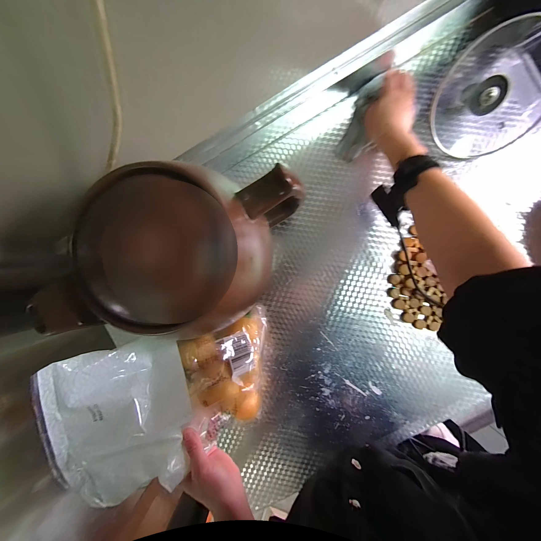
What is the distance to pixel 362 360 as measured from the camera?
0.419 metres

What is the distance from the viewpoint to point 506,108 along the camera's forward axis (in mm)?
386

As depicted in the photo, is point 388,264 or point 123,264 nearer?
point 123,264

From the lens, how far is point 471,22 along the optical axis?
1.255 ft

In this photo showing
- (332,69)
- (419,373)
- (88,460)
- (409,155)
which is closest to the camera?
(88,460)

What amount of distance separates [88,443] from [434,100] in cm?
64.6

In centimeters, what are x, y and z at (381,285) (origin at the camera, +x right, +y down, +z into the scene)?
(19.8, 2.7, 41.1)

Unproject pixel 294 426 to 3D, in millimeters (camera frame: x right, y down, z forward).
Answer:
(46, 292, 431)

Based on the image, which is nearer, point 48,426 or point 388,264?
point 48,426

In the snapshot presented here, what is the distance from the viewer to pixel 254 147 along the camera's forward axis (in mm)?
417

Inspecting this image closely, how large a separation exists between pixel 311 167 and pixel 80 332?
115.1cm

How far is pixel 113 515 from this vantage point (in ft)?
2.233

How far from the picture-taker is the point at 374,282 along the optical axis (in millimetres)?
414

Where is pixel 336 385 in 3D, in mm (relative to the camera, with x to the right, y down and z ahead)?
(121, 210, 423)

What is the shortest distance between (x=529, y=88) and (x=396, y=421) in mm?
613

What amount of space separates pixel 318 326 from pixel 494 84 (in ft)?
1.510

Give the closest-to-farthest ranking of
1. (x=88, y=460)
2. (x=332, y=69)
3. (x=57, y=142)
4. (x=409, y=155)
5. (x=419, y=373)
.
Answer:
(x=57, y=142)
(x=88, y=460)
(x=409, y=155)
(x=332, y=69)
(x=419, y=373)

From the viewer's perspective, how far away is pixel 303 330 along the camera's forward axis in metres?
0.426

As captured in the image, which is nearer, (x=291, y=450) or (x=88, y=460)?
(x=88, y=460)

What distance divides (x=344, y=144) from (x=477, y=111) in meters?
0.206

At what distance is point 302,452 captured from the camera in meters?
0.431

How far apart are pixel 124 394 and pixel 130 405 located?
1.5 centimetres

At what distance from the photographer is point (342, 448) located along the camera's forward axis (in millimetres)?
422
